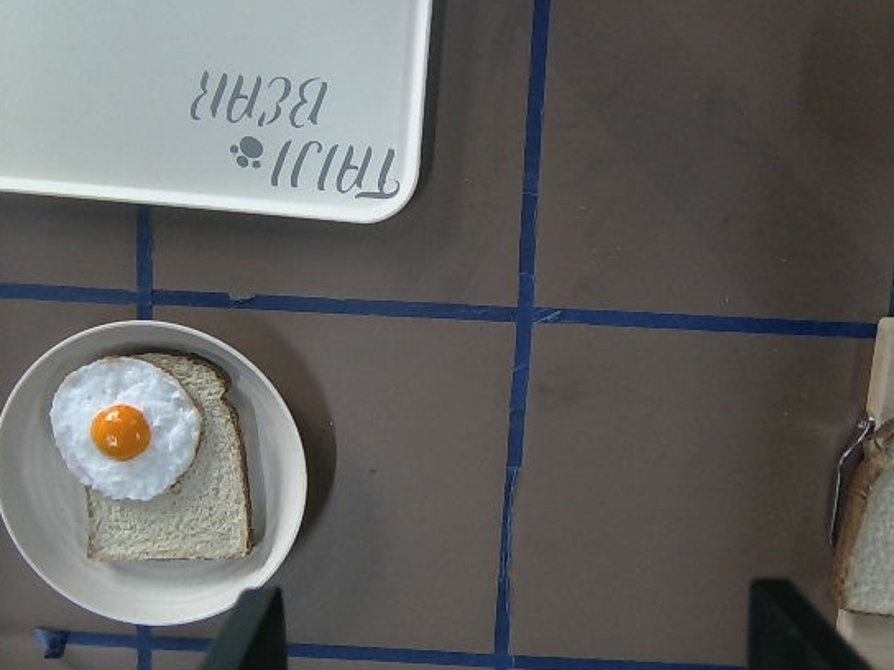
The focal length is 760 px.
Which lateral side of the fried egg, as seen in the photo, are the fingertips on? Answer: right
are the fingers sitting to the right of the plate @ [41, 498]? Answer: yep
